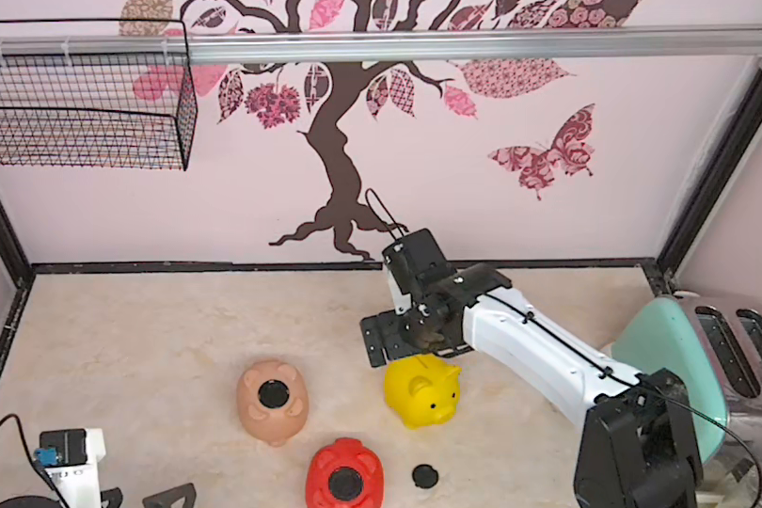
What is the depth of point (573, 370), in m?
0.603
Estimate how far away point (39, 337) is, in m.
1.137
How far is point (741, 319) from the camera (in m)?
0.932
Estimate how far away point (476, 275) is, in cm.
73.2
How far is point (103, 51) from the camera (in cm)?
91.8
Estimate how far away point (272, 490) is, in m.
0.961
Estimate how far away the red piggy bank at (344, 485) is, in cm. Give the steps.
Physical size ≈ 10.4 cm
Edge pixels: (304, 485), (385, 485)
Apparent size = 385 - 304 = 81 px
Focal length ≈ 680 px
Depth = focal length · physical size / apparent size = 680 · 10.4 / 81 = 87.3 cm
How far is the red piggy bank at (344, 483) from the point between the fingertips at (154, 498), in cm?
27.0
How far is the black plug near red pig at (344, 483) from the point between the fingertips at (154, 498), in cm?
27.0
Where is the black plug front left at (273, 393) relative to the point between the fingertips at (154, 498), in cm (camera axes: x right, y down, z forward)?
9.9, -7.9, 26.8
